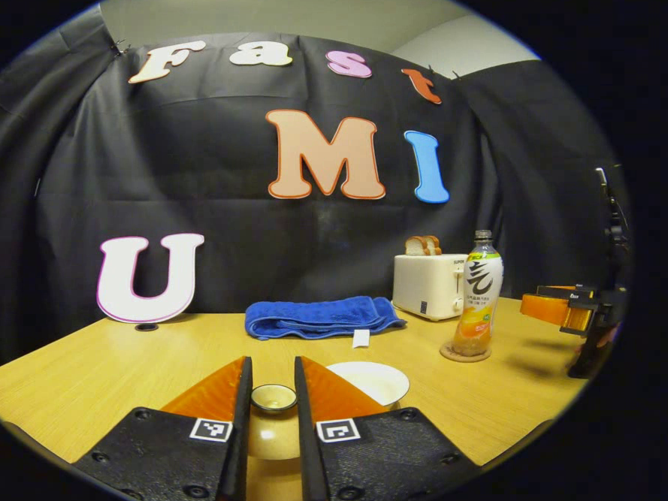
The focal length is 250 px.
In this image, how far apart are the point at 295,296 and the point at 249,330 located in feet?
0.85

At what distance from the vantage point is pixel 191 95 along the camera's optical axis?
53.6cm

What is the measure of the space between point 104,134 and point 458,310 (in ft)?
3.72

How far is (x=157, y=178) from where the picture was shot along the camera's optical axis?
1.709 ft

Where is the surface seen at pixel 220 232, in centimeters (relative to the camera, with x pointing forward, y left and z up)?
(60.4, 30.9, 5.7)

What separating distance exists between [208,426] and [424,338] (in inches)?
17.43

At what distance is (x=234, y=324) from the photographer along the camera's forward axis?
1.647ft

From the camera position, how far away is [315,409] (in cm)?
8.5

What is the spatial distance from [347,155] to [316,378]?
0.72 m

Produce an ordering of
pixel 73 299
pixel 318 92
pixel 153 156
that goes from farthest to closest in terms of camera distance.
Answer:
pixel 318 92 → pixel 153 156 → pixel 73 299

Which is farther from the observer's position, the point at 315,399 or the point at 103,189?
the point at 103,189

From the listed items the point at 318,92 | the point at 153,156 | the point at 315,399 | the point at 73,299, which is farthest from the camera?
the point at 318,92

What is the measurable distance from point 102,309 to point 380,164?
924mm

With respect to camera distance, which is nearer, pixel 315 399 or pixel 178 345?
pixel 315 399

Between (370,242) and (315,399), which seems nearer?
(315,399)

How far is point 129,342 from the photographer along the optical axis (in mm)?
283

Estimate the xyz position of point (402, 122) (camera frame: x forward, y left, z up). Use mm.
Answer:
(773, -292, 540)

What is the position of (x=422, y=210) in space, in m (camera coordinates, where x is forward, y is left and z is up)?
(0.793, -0.315, 0.152)

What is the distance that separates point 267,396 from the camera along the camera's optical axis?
108 mm

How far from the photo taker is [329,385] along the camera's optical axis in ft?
0.36

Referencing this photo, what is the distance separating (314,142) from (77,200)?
2.401ft

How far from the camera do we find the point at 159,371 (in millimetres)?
224

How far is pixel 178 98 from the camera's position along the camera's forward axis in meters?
0.52
